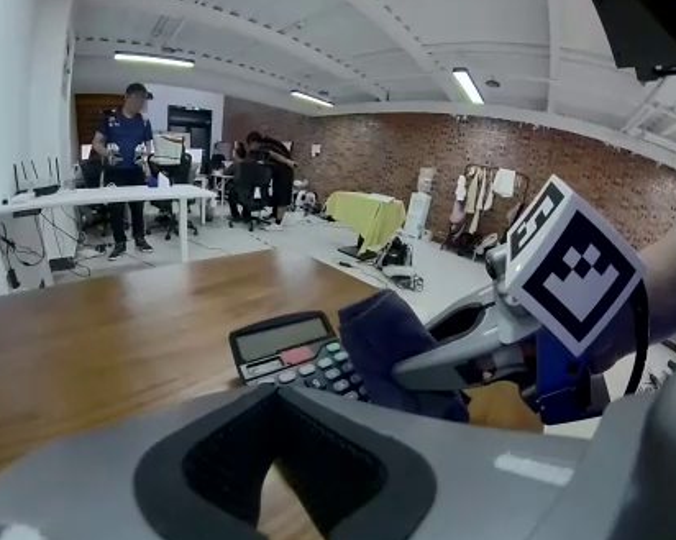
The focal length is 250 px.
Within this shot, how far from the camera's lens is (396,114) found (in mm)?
4831

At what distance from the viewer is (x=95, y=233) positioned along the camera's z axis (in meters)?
2.160

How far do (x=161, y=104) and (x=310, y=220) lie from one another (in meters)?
4.380

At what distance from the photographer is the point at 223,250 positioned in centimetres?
248.3

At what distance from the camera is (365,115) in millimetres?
5159

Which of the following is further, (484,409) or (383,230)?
(383,230)

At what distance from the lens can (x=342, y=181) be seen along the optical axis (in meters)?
5.768

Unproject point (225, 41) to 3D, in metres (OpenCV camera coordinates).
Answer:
(-1.477, -3.543, 2.710)

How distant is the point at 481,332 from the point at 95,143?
2703mm

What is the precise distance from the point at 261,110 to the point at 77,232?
19.927ft

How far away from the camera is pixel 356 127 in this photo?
531.2 centimetres

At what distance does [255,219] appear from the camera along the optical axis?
3773 millimetres

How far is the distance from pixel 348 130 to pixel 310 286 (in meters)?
5.939

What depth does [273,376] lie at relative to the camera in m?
0.211

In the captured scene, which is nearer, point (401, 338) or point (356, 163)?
point (401, 338)

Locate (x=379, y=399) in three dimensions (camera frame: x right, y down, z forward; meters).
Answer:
(0.041, 0.114, 0.211)

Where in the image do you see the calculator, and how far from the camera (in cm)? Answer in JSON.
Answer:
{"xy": [296, 350], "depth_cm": 24.5}

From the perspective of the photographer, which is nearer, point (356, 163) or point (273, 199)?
point (273, 199)
